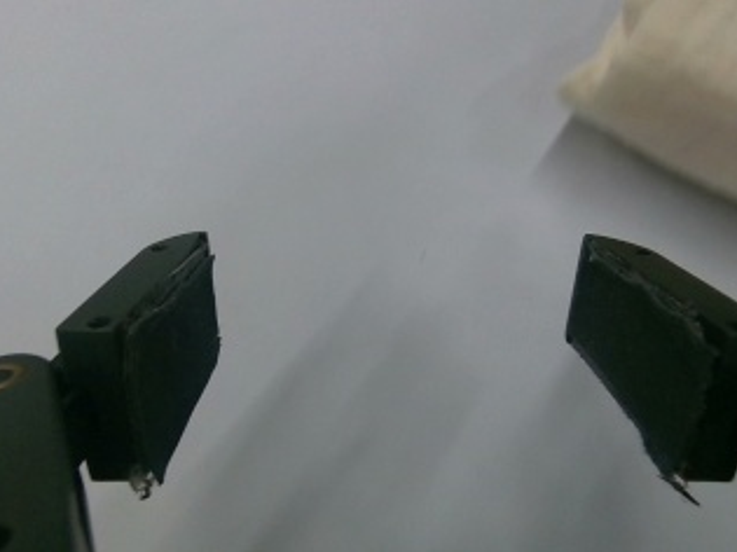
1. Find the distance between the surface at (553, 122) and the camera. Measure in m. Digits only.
0.168
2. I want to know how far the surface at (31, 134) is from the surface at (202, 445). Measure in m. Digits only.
0.139
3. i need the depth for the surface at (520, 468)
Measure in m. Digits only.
0.120
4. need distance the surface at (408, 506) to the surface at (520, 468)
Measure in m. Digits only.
0.028
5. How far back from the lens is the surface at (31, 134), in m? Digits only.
0.186
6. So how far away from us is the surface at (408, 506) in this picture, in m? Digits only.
0.119
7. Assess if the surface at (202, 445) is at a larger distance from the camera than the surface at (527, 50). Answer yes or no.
No
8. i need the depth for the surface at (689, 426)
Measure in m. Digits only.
0.075
